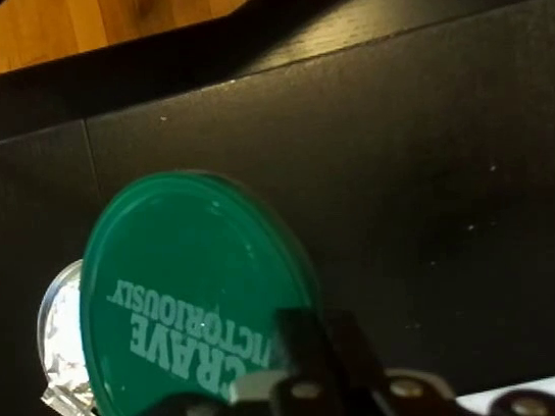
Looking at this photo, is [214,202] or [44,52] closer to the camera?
[214,202]

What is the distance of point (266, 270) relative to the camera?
181mm

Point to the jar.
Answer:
(61, 325)

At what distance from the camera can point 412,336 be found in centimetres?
31.8

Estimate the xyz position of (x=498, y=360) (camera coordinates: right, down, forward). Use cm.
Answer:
(8.7, 6.1, 30.6)

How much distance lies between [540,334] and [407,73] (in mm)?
112

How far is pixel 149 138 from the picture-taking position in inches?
13.94

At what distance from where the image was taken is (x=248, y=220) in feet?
0.603

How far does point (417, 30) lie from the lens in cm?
29.7

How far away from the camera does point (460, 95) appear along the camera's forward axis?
0.295 metres

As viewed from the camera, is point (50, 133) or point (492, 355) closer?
point (492, 355)

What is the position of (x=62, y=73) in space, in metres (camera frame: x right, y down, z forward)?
(-0.217, -0.135, 0.749)

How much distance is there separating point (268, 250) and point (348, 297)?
15.2 cm

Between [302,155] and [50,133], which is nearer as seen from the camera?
[302,155]

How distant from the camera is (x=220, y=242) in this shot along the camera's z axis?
0.615 feet

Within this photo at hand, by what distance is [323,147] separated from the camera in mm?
320

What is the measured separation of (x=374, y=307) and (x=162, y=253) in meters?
0.148

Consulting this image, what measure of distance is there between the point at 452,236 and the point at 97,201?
17.5 centimetres
